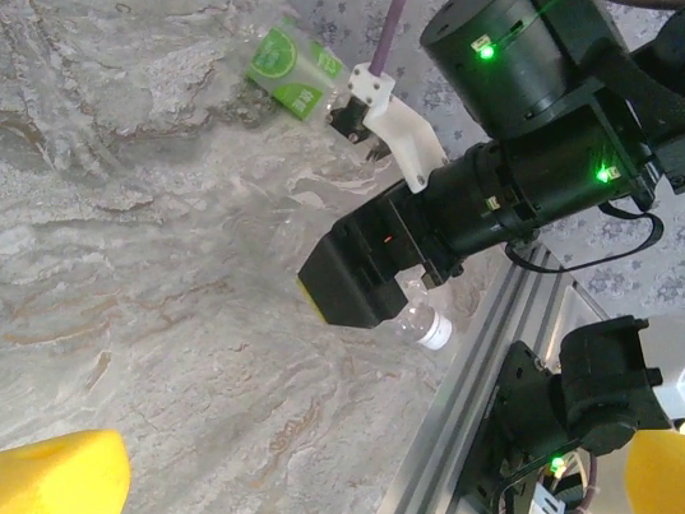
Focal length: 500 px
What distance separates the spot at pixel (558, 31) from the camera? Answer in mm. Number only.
203
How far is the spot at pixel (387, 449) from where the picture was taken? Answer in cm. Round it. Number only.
37
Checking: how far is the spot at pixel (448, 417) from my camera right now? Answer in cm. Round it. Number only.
42
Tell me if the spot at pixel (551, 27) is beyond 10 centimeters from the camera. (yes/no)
yes
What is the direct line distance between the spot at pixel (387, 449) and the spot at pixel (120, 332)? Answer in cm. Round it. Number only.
21
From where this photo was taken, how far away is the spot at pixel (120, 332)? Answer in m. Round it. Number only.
0.31
